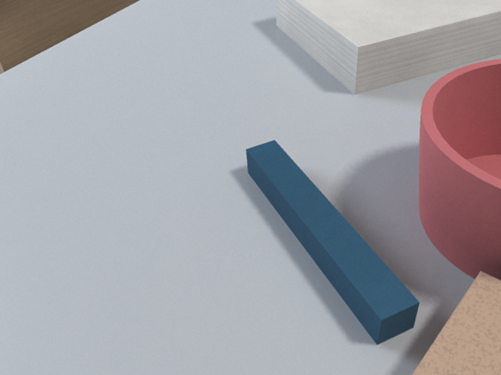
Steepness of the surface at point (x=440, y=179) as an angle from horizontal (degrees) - 84 deg
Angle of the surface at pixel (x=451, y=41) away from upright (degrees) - 0 deg
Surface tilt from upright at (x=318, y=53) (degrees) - 0 deg
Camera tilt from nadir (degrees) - 50 deg
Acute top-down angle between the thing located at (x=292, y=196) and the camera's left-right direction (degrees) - 65 deg
